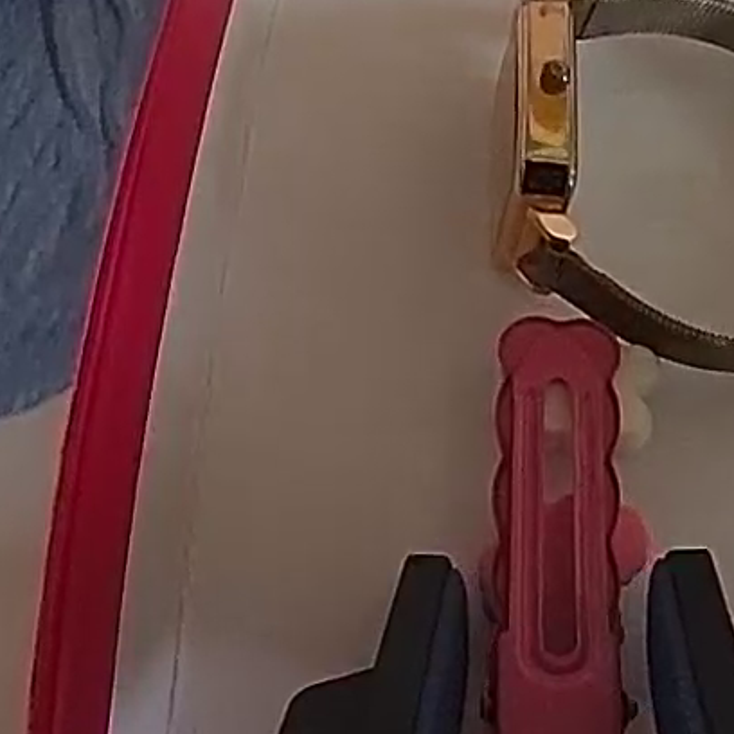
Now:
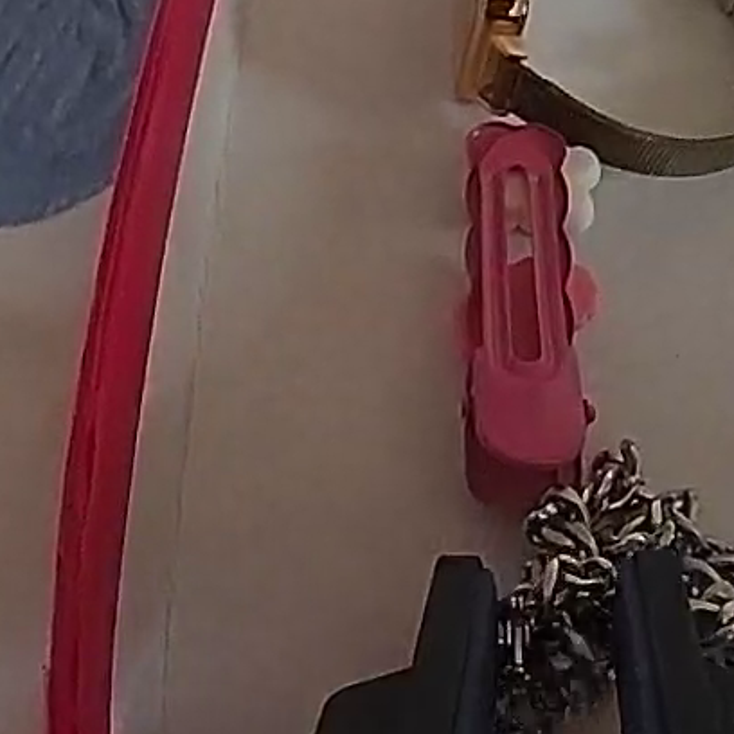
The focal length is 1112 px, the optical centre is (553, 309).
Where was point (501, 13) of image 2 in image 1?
[543, 180]
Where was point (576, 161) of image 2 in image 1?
[632, 363]
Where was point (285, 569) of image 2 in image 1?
out of view
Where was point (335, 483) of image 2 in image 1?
out of view
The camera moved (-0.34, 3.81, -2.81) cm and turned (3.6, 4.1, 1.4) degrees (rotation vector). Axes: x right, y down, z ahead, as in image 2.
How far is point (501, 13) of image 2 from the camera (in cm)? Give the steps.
Match in image 1: (543, 180)
Lens distortion: too large to triangulate
Estimated depth ≈ 16.4 cm
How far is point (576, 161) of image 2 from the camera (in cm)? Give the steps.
Match in image 1: (632, 363)
Lens distortion: small
With the camera's turn undone = (632, 363) rotated by (-3.6, -4.1, -1.4) degrees = (555, 432)
Disparity in y = 432 - 161 = 271 px
Pixels from centre = 432 - 309 = 123 px
Depth = (focal length · move down - pixels from centre · move ahead) / disparity = (1112 · 3.81 - 123 · (-2.81)) / 271 = (4236.72 - (-345.63)) / 271 = 4582.35 / 271 = 16.9 cm
